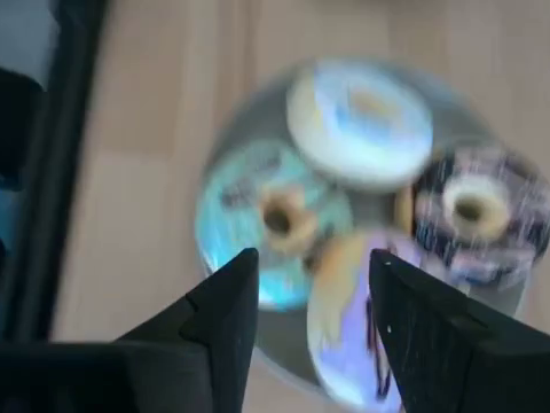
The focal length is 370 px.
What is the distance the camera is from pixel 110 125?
0.715 ft

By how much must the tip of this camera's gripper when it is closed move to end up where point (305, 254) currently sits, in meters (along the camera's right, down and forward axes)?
(0.000, 0.004, 0.066)

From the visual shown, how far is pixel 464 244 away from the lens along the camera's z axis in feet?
0.617

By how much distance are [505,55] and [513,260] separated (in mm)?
172

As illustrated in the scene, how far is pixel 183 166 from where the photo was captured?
0.217 m

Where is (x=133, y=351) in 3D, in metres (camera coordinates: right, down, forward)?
(-0.013, 0.013, 0.034)

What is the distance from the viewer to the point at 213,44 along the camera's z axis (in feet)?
0.789

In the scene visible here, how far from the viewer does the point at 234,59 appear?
0.787 ft

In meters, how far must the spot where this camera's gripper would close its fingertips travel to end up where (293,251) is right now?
0.065

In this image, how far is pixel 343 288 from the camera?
155 mm

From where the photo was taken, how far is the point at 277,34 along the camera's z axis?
24.9cm

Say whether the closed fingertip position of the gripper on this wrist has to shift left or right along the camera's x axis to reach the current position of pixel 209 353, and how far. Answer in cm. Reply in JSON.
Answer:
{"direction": "left", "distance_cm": 2.4}

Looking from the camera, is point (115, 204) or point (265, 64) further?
point (265, 64)

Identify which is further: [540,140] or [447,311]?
[540,140]

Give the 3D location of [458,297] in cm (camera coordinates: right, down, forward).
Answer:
(3.7, 1.8, 7.2)

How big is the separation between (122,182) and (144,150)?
0.074 feet

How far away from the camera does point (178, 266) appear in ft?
0.665

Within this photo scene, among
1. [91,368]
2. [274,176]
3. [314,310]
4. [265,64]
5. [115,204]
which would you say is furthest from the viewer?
[265,64]

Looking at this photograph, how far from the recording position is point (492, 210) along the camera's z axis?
195 millimetres

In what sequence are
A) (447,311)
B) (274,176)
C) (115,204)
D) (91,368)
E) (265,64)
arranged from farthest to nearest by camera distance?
(265,64), (115,204), (274,176), (447,311), (91,368)

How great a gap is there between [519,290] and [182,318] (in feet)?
0.681

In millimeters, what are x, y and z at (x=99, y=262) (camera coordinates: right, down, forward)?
(-93, 29, 198)

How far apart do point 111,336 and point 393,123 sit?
0.591 feet

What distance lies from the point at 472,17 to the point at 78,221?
1.005 feet

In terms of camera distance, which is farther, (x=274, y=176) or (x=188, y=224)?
(x=188, y=224)

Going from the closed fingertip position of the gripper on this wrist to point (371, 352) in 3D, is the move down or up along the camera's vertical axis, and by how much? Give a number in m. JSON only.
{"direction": "down", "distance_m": 0.039}

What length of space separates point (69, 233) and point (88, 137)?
56mm
